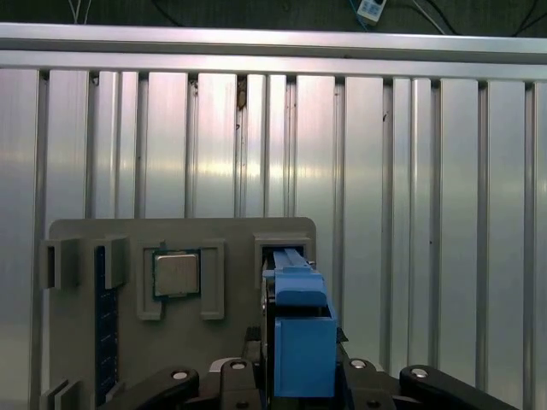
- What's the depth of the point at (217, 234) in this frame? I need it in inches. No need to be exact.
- 10 inches
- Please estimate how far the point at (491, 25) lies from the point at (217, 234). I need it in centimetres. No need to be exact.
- 136 centimetres
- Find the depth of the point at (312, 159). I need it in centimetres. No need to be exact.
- 28 centimetres
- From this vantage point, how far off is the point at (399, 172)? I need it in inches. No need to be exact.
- 11 inches
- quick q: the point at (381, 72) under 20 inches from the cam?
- yes
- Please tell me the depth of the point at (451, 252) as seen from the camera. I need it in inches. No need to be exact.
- 11 inches
